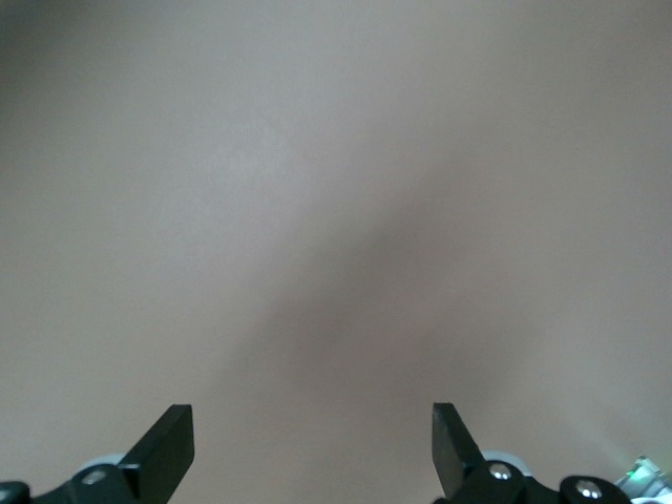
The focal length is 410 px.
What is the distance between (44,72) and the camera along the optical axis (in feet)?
1.310

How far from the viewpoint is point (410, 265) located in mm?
472

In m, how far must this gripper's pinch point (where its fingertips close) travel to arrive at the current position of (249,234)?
0.309

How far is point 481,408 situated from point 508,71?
1.314 ft

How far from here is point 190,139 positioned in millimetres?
424

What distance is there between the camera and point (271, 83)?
0.423m

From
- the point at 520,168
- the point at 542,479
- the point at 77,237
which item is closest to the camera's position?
the point at 77,237

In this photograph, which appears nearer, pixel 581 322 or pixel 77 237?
pixel 77 237

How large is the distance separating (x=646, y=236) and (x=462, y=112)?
0.925 feet

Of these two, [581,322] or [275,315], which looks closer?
[275,315]

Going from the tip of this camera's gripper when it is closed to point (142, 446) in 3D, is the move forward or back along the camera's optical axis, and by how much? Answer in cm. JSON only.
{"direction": "back", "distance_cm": 4.5}

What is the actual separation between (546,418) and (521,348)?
0.344 feet

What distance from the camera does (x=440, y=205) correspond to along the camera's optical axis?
46.5 cm

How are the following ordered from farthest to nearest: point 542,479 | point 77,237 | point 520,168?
point 542,479, point 520,168, point 77,237

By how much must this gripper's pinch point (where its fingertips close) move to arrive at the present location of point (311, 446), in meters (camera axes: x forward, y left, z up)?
(0.330, 0.024, -0.170)

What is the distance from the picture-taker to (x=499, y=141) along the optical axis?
46.0 centimetres

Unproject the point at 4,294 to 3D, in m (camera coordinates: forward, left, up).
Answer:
(0.420, 0.349, -0.040)

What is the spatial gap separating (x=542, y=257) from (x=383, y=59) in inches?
11.60

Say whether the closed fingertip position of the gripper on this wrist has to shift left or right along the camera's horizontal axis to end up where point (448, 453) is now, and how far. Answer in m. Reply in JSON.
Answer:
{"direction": "right", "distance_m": 0.044}

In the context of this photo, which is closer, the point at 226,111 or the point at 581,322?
the point at 226,111

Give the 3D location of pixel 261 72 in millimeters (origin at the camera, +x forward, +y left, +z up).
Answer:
(421, 80, 191)

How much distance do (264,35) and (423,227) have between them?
0.872ft

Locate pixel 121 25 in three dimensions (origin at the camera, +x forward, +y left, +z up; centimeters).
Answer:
(40.3, 21.8, 23.1)

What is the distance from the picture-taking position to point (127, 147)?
1.372 feet

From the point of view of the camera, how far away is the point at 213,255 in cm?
44.7

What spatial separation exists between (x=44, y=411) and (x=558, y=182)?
63.8 cm

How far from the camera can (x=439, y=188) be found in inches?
18.17
